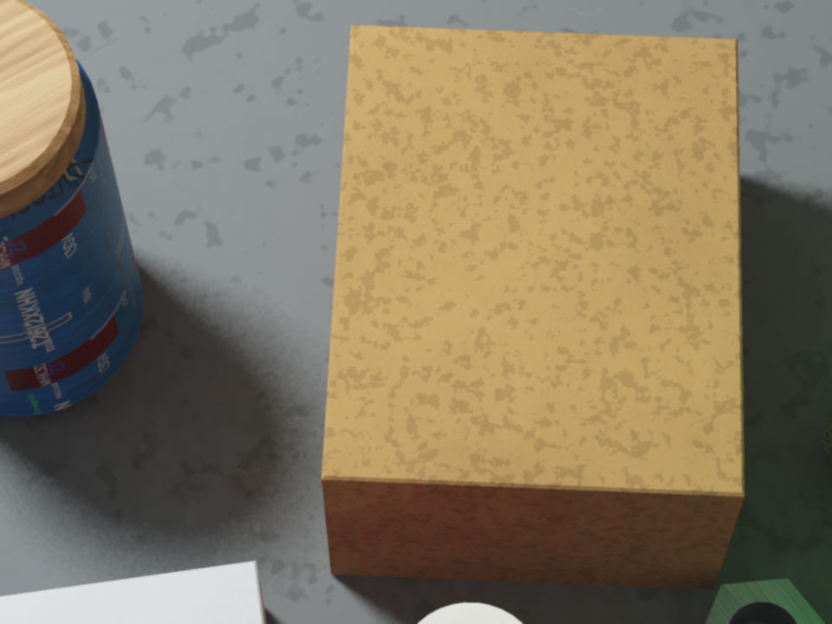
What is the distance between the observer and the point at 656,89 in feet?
2.20

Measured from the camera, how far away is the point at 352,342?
0.64m

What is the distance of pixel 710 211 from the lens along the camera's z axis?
2.150ft

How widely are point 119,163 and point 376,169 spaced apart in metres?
0.12

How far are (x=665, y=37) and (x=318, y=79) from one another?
129 millimetres

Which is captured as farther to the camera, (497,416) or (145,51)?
(145,51)

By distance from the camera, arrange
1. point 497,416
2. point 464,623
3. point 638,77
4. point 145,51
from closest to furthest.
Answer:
point 464,623, point 497,416, point 638,77, point 145,51

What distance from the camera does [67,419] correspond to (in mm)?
711

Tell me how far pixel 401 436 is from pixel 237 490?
3.55 inches

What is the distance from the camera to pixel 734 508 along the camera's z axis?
24.74 inches

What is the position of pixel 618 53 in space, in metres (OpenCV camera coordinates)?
(0.056, -0.072, 0.677)

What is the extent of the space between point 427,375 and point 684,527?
0.261ft

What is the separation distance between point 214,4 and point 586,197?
173 mm

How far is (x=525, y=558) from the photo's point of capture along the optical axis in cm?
67.0

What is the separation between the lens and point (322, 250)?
734 millimetres

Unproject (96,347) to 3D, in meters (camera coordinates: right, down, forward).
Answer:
(-0.090, 0.010, 0.687)

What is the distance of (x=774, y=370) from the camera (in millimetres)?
717

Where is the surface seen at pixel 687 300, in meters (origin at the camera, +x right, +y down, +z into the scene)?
(0.072, -0.003, 0.644)

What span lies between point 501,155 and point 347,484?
0.10 metres

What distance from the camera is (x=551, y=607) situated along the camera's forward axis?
68.6 centimetres

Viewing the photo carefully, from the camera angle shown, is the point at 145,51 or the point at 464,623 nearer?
the point at 464,623

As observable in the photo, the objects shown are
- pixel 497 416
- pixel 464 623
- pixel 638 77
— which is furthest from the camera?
pixel 638 77
